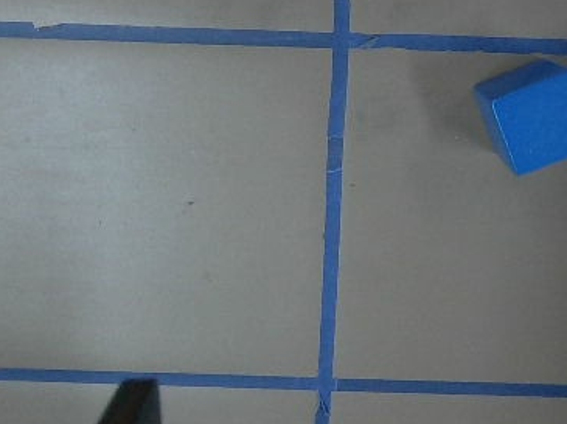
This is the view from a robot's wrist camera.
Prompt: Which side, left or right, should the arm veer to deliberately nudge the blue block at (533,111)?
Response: Right

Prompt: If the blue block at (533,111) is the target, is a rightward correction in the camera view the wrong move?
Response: No

